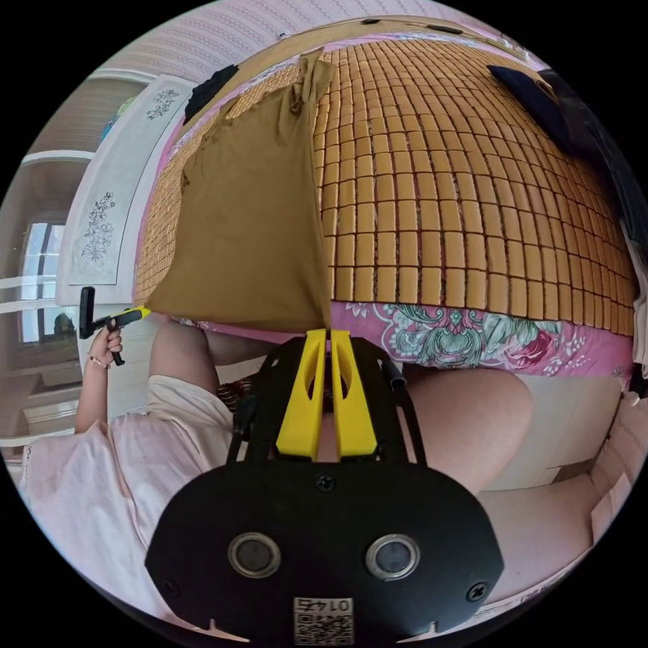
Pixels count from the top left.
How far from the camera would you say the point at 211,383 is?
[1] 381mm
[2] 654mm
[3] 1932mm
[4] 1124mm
[1]
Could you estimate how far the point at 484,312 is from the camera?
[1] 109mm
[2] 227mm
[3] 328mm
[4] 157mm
[4]
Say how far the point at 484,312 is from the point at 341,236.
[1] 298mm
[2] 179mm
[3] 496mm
[2]
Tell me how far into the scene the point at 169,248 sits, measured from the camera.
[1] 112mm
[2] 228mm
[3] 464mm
[3]
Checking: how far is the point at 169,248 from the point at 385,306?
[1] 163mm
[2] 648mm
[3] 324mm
[2]
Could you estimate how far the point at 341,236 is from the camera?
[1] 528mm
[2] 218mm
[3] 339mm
[2]
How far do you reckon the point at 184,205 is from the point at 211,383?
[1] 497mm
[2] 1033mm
[1]
